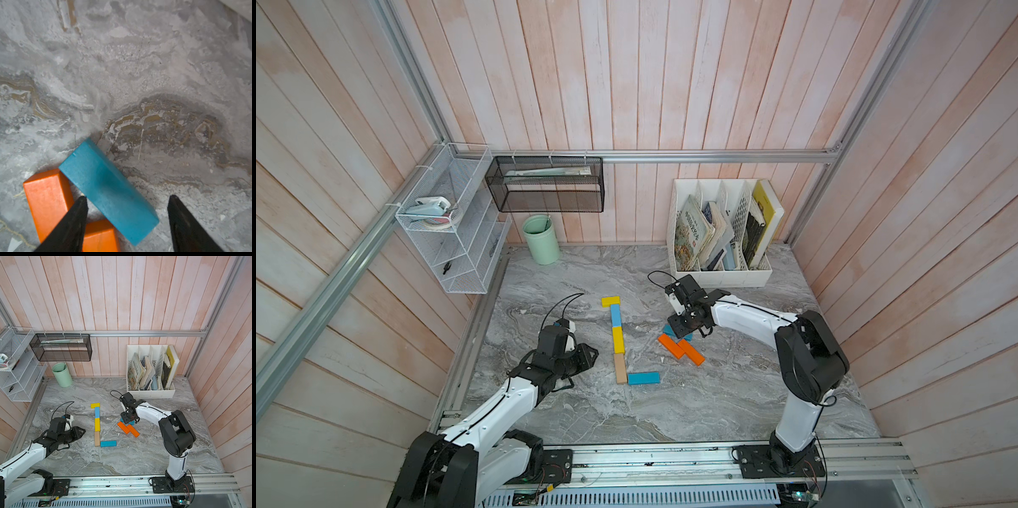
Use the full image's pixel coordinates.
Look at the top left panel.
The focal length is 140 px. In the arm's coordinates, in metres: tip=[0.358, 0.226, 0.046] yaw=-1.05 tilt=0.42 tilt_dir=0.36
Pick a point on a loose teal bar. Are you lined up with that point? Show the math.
Loose teal bar: at (108, 189)
Going straight down, the gripper lands at: (128, 188)
Offset right in the picture ≈ -0.016 m
Offset up in the picture ≈ 0.000 m
Picture right, in the arm's axes = (cos(yaw), sin(yaw)) = (cos(-1.05), sin(-1.05)) = (0.498, -0.867)
Picture up, in the arm's axes = (-sin(yaw), cos(yaw)) = (0.867, 0.498)
Move = offset right * picture right + offset up * picture up = -0.016 * (0.498, -0.867) + 0.000 * (0.867, 0.498) = (-0.008, 0.014) m
Target = tip + move = (0.358, 0.226) + (-0.008, 0.014) = (0.350, 0.240) m
Distance to move = sqrt((-0.008)^2 + 0.014^2) = 0.016 m
Lined up (within 0.02 m)? 0.016 < 0.02, so yes
